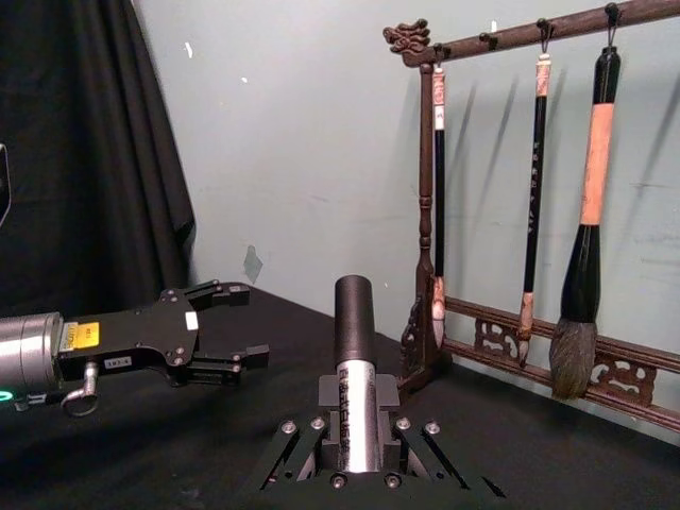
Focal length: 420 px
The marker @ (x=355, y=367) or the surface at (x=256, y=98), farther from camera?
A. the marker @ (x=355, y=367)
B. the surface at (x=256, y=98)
B. the surface at (x=256, y=98)
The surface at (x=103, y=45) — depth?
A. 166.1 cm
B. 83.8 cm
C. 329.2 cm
B. 83.8 cm
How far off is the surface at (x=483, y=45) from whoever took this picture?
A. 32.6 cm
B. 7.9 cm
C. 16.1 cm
A. 32.6 cm
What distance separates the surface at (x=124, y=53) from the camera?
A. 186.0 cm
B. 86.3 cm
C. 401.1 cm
B. 86.3 cm
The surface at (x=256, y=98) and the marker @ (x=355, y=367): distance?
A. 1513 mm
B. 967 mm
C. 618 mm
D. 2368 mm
C. 618 mm
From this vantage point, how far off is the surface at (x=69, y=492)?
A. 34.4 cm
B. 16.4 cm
A. 34.4 cm
